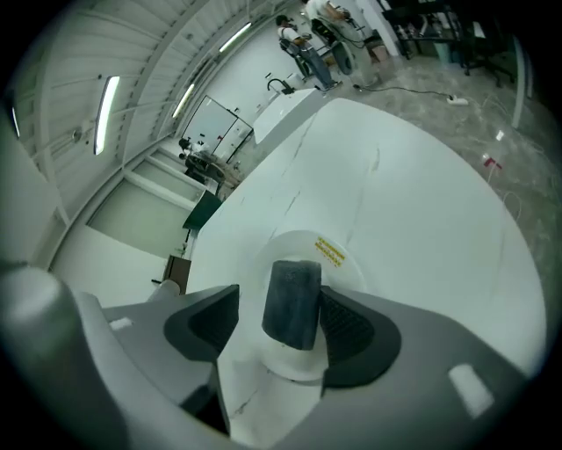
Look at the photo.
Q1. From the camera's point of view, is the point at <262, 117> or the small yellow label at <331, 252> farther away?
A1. The point at <262, 117>.

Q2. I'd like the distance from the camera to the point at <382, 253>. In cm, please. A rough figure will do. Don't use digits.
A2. Nine centimetres.

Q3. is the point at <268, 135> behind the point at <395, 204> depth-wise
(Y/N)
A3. Y.

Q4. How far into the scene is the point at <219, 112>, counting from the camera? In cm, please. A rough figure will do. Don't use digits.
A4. Two hundred forty-nine centimetres.

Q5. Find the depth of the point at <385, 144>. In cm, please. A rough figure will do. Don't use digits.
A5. Twelve centimetres.

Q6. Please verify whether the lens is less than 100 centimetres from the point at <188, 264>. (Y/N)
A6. N.

